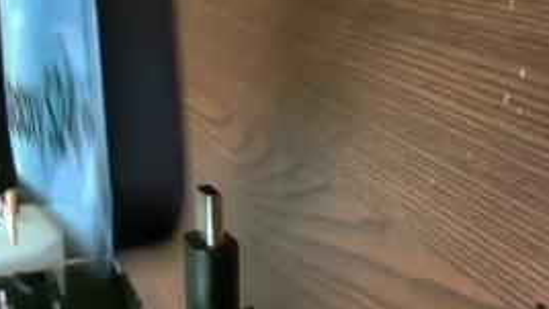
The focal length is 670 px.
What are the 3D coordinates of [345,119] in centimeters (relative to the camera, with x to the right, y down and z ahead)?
(3.2, -1.7, 31.3)

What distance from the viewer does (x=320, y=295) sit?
1.144 feet

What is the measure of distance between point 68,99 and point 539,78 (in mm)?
182

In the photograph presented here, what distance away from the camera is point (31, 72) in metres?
0.083

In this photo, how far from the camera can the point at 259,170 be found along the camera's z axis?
0.400m

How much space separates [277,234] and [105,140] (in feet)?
1.105

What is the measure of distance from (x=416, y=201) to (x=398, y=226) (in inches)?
0.69

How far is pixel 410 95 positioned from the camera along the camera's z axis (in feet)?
0.881

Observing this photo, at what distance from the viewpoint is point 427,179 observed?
26.5cm

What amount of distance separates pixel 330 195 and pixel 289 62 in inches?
2.97

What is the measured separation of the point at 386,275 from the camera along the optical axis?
0.295 metres

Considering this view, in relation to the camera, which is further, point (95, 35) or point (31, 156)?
point (31, 156)

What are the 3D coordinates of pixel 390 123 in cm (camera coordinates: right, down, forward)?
(4.8, -1.3, 28.3)

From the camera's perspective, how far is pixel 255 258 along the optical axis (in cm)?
41.9

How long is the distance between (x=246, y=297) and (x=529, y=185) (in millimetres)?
250

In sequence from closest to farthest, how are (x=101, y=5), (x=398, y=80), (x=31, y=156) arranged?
(x=101, y=5) → (x=31, y=156) → (x=398, y=80)

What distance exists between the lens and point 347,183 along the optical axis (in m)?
0.316

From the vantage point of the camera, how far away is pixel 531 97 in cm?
21.6

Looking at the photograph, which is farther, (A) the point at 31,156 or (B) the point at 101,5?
(A) the point at 31,156

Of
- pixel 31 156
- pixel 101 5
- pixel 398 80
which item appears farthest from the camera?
pixel 398 80

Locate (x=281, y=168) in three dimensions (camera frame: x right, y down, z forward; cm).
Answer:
(0.3, 0.8, 37.3)

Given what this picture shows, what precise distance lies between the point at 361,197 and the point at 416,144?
49mm
